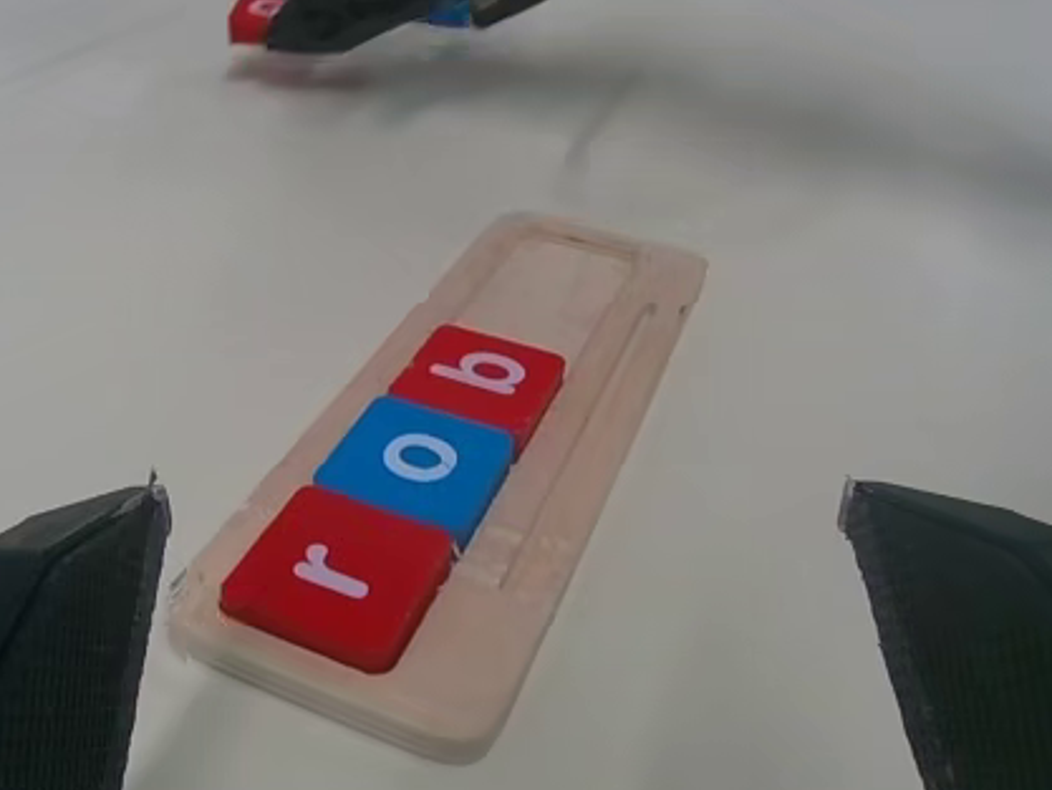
> Not the length, the width: how wide is the red square tile near (x=341, y=576)? Reply in plain English.
Around 0.031 m across.
